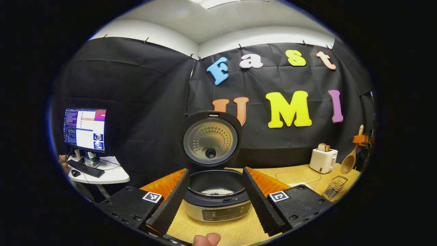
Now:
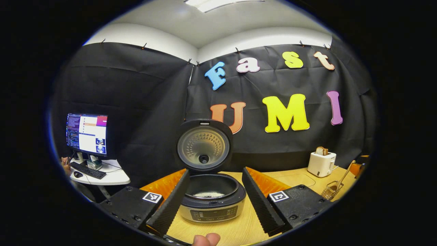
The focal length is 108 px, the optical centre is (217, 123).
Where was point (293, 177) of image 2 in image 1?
[296, 173]
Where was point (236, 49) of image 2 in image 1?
[239, 45]
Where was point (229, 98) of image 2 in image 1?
[231, 93]
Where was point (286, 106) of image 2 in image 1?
[289, 102]
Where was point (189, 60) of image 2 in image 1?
[190, 55]
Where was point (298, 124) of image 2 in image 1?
[301, 120]
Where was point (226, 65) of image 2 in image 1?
[229, 60]
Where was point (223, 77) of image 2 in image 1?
[225, 72]
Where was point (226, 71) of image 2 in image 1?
[228, 67]
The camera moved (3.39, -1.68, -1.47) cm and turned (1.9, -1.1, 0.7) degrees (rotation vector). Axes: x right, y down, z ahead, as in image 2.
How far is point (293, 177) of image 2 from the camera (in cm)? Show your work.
Match in image 1: (296, 173)
Lens distortion: too large to triangulate
Depth ≈ 47.1 cm
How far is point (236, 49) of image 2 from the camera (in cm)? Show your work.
Match in image 1: (239, 45)
Lens distortion: too large to triangulate
Depth ≈ 85.7 cm
